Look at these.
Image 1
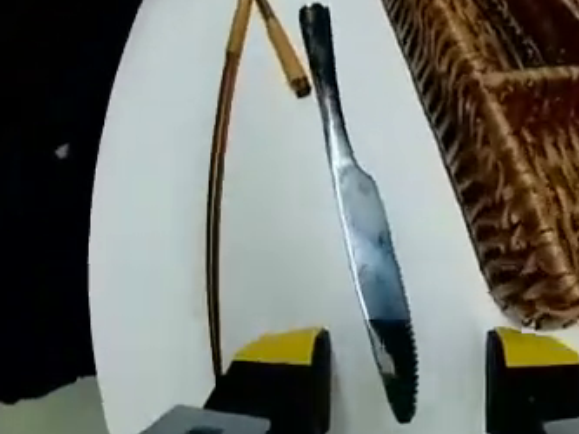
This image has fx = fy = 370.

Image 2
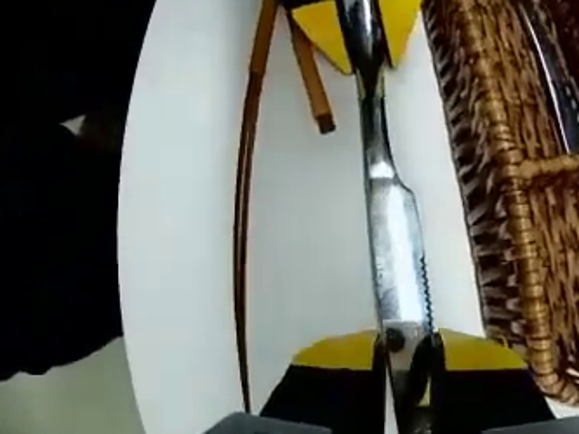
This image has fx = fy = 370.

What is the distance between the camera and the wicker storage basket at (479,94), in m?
0.123 m
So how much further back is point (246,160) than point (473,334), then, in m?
0.033 m
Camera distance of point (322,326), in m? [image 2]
0.167 m
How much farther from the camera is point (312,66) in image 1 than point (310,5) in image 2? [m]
0.039 m
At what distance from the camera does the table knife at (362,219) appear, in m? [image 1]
0.158 m
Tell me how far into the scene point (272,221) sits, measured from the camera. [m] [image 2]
0.179 m
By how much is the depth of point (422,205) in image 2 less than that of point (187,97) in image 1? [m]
0.032 m
